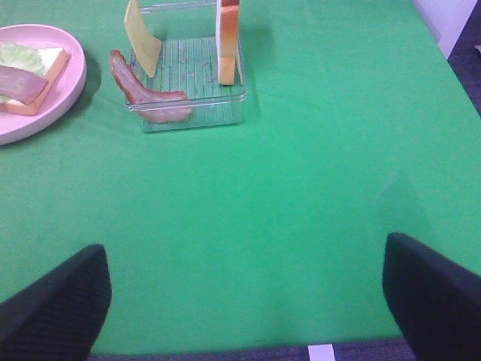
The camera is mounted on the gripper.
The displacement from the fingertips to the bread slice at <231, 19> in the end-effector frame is 0cm to the left, 8cm up and 34cm forward.
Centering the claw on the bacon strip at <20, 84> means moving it 25cm to the left and 0cm up.
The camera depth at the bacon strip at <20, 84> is 45cm.
